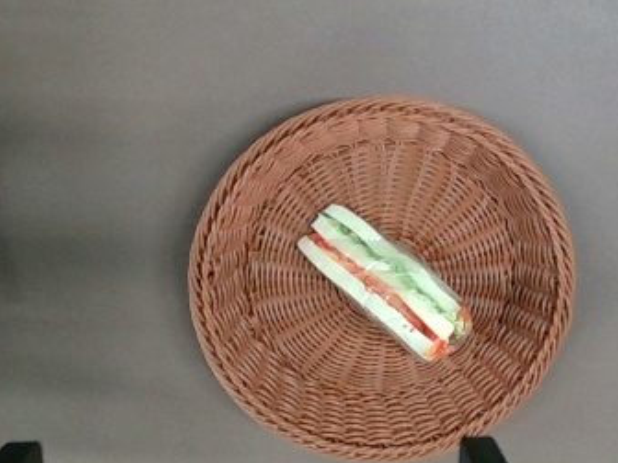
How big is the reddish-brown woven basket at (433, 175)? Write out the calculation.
Physical size: about 29.0 cm
Edges: (190, 279), (572, 279)
Apparent size = 572 - 190 = 382 px
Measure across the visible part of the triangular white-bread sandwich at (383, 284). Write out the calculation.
Physical size: about 4.9 cm
Edges: (364, 307), (410, 254)
Apparent size = sqrt((410 - 364)^2 + (307 - 254)^2) = 70 px
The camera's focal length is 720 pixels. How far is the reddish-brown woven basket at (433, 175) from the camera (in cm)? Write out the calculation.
Depth = focal length * physical size / apparent size = 720 * 29.0 / 382 = 54.7 cm
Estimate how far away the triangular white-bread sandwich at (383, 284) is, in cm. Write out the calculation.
Depth = focal length * physical size / apparent size = 720 * 4.9 / 70 = 50.4 cm
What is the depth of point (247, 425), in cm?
62.9
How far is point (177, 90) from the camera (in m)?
0.555
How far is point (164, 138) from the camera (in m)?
0.564
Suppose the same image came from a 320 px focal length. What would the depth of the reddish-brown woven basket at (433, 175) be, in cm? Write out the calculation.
Depth = focal length * physical size / apparent size = 320 * 29.0 / 382 = 24.3 cm
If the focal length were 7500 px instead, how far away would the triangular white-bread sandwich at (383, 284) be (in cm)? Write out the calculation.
Depth = focal length * physical size / apparent size = 7500 * 4.9 / 70 = 525.0 cm
